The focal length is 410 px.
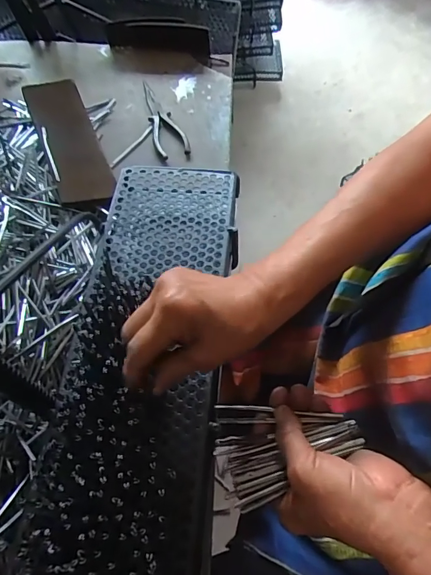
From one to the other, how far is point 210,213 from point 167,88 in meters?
0.35

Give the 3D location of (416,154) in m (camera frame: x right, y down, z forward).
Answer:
(0.157, -0.104, 0.324)

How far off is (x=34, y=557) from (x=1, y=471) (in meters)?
0.13

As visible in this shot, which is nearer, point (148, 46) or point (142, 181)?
point (142, 181)

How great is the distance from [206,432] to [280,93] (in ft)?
4.69

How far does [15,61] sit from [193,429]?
742 millimetres

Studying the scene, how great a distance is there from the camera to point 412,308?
1.015ft

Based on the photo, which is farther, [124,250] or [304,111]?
[304,111]

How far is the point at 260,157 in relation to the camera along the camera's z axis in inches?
52.68

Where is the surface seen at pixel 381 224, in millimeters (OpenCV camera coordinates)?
(131, -50, 326)

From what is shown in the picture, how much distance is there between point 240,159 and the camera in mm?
1346

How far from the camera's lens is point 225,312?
0.29m

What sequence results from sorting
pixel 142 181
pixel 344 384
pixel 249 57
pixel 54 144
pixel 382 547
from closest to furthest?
pixel 382 547
pixel 344 384
pixel 142 181
pixel 54 144
pixel 249 57

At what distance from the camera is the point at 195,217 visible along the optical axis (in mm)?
477

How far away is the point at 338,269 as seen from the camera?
32.6 centimetres

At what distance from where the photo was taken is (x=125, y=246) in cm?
46.0

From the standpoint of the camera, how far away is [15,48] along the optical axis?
77.0 cm

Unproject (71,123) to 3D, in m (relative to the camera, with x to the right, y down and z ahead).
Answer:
(-0.226, -0.258, 0.648)

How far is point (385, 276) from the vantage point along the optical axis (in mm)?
392

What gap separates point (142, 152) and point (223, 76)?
0.22 metres

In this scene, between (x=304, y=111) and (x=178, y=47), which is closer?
(x=178, y=47)

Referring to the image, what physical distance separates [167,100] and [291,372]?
488 millimetres

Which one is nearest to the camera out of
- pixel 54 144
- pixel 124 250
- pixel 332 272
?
pixel 332 272
